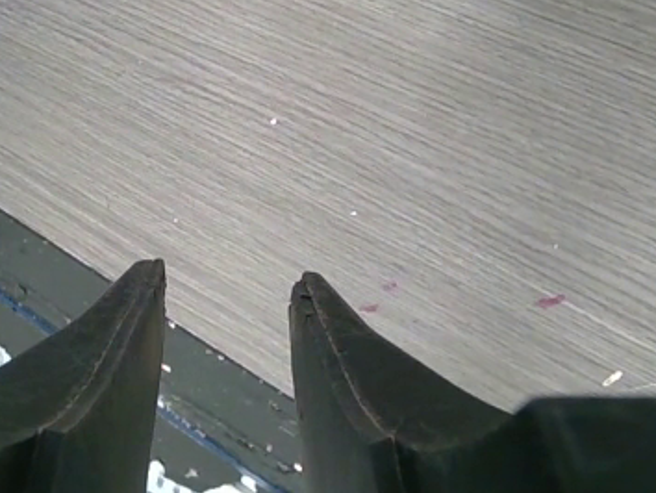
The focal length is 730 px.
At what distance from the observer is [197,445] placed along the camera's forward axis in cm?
39.4

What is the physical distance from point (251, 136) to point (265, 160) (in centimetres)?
1.2

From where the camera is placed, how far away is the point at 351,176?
11.36 inches

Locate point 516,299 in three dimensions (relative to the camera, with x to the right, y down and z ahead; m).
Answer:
(0.069, 0.019, 0.281)

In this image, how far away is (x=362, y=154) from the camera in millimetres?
283

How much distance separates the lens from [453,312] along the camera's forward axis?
29.4cm

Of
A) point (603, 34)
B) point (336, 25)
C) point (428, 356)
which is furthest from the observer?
point (428, 356)

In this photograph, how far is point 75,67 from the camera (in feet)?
1.074

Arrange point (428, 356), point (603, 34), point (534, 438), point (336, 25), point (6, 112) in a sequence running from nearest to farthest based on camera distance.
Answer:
point (534, 438) → point (603, 34) → point (336, 25) → point (428, 356) → point (6, 112)

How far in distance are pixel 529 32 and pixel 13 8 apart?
0.239 metres

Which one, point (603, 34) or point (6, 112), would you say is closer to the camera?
point (603, 34)

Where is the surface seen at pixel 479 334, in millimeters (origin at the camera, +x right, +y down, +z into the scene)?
(57, 34, 294)

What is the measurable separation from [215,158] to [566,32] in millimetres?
150

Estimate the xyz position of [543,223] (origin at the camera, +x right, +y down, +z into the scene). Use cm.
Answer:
(7.4, -0.9, 26.4)

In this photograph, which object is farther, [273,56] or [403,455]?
[273,56]

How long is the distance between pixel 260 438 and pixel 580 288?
182 mm

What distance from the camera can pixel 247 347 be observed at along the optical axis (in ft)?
1.155

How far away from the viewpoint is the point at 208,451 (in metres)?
0.391

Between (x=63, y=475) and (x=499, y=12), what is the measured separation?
21.6 centimetres

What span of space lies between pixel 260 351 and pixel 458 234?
4.71 inches

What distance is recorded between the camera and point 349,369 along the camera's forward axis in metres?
0.093

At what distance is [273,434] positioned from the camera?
0.369 m
